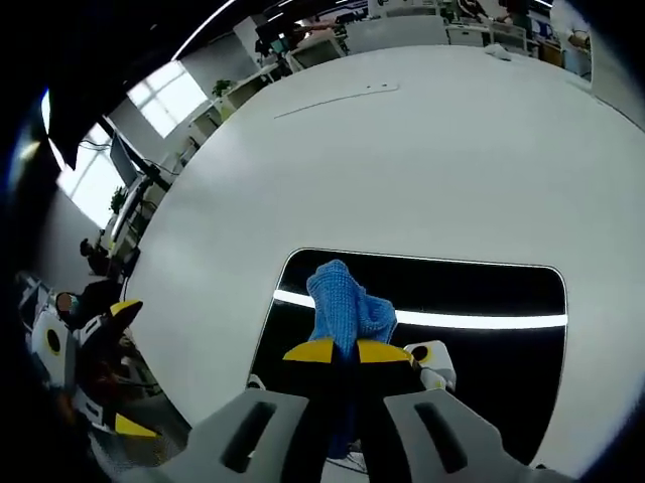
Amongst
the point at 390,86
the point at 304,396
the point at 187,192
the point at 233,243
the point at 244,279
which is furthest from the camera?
the point at 187,192

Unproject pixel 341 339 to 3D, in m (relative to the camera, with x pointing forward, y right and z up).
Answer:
(0.098, 0.003, -0.047)

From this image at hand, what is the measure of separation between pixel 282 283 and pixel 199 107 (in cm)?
563.5

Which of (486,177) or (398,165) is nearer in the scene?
(486,177)

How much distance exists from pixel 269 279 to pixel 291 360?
0.405 feet

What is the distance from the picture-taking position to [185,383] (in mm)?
160

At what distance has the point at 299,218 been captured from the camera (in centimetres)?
21.8

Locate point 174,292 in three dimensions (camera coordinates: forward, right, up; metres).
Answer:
(0.248, -0.241, -0.073)

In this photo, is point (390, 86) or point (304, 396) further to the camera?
point (390, 86)

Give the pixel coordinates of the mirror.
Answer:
(484, 352)

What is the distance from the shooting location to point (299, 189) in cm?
24.6

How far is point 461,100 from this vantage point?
0.792ft

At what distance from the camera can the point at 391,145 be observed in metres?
0.230

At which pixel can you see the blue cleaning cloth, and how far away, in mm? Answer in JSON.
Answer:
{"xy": [348, 307], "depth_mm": 110}

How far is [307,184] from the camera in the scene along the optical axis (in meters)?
0.245

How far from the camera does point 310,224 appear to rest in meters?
0.208

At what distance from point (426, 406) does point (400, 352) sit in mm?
35

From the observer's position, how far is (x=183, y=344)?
191 millimetres

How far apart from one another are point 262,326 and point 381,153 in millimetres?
221
